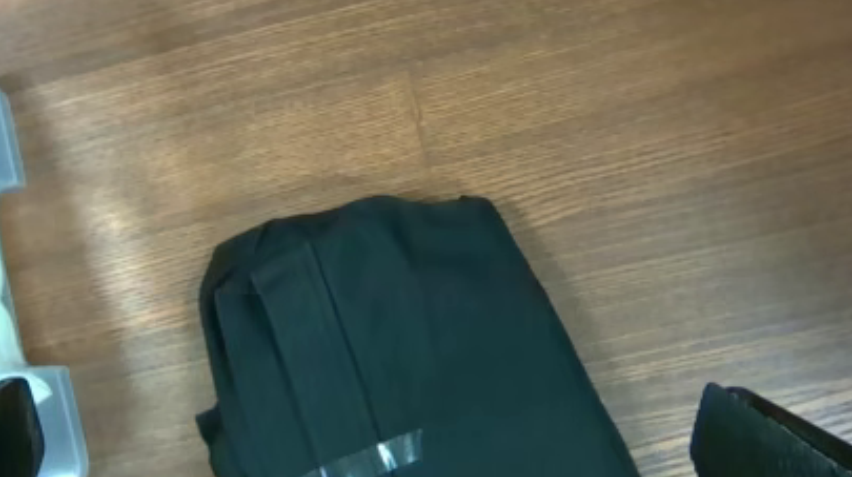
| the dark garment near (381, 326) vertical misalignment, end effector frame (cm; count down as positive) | 13 |
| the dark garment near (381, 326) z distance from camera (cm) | 32 |
